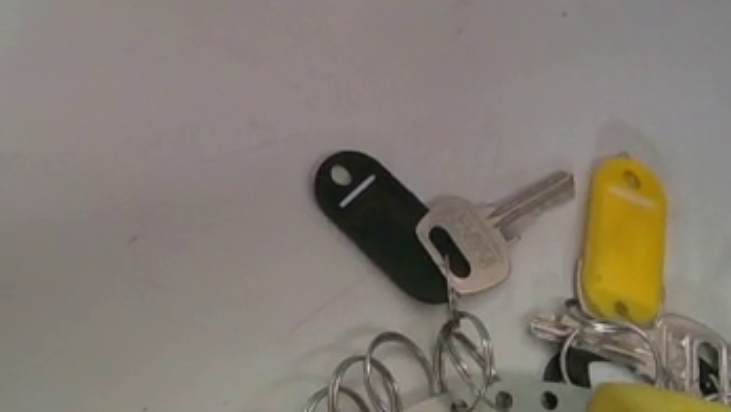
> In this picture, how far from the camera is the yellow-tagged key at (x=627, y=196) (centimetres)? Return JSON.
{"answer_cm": 22.6}
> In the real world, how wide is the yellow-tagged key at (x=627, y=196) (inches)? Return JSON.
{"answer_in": 0.9}
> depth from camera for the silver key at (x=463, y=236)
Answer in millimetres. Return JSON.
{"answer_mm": 216}
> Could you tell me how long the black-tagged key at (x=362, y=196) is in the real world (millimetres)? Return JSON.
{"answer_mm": 44}
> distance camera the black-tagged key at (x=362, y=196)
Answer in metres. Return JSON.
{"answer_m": 0.216}
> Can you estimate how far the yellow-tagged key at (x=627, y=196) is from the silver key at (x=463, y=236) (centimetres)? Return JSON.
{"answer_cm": 5.0}
